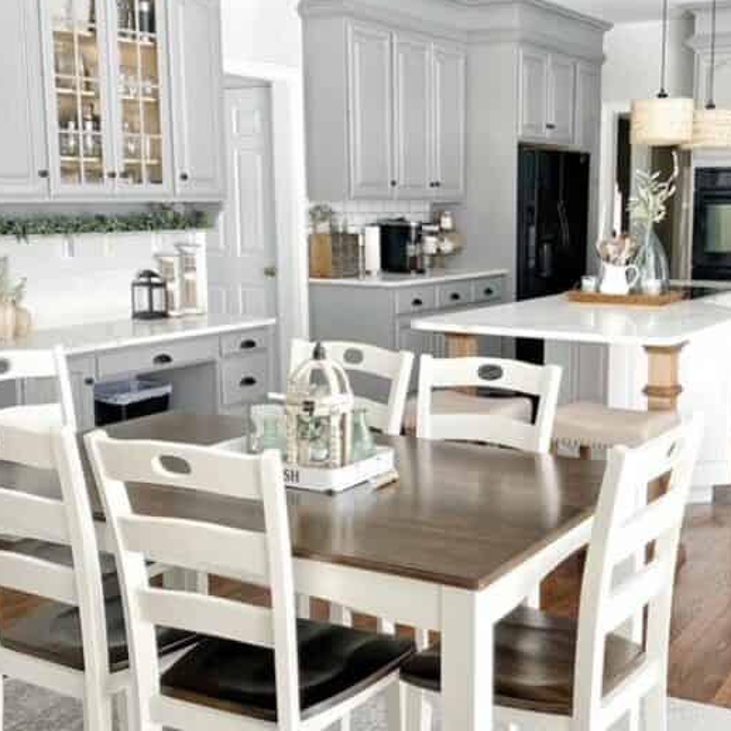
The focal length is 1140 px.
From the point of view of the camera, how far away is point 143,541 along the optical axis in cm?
211

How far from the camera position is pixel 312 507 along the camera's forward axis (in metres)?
2.29

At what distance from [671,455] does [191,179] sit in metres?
3.59

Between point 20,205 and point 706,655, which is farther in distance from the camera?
point 20,205

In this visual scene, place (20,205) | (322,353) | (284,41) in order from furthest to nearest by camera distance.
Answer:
(284,41), (20,205), (322,353)

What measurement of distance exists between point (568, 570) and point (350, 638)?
182cm

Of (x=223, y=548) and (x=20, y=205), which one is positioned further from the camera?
(x=20, y=205)

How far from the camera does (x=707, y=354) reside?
4.79 meters

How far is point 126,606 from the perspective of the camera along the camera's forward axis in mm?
2171

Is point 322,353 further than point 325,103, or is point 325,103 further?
point 325,103

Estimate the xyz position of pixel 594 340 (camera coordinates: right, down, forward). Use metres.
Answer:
(0.85, -0.09, 4.14)

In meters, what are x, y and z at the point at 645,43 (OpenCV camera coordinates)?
(1.99, -2.30, 7.95)

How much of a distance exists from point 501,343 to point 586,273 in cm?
252

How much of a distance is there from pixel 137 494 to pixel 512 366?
3.64 ft

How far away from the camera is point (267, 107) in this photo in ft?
20.6

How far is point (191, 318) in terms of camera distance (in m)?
5.39

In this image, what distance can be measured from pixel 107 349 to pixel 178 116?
4.01 feet

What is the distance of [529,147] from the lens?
24.0 feet

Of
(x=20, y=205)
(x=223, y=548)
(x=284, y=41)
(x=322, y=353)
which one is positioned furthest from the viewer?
(x=284, y=41)

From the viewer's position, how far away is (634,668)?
220cm

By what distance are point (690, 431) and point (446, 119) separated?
5.13 meters

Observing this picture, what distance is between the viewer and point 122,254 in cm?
545

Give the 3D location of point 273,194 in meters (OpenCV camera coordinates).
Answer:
(-0.49, -0.93, 6.30)
